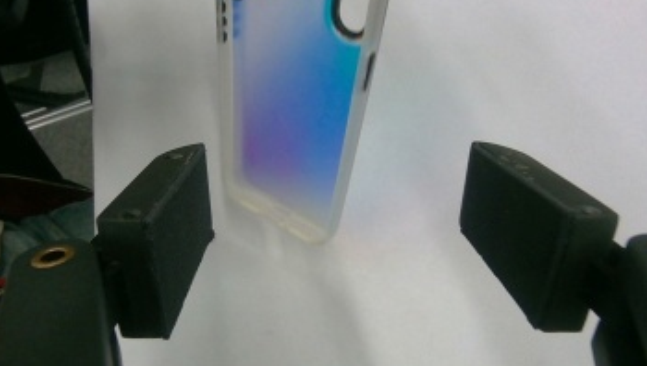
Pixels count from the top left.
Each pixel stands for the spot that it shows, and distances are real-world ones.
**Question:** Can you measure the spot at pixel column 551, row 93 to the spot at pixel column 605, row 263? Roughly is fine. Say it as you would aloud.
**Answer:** two hundred fifty-one millimetres

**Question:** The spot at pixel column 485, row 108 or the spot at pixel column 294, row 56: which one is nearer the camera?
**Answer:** the spot at pixel column 294, row 56

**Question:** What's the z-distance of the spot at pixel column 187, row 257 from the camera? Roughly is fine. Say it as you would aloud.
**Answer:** eighty-eight millimetres

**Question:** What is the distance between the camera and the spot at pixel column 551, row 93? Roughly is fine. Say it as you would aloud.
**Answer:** two hundred eighty-seven millimetres

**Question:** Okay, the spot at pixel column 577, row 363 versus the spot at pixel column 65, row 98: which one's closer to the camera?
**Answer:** the spot at pixel column 577, row 363

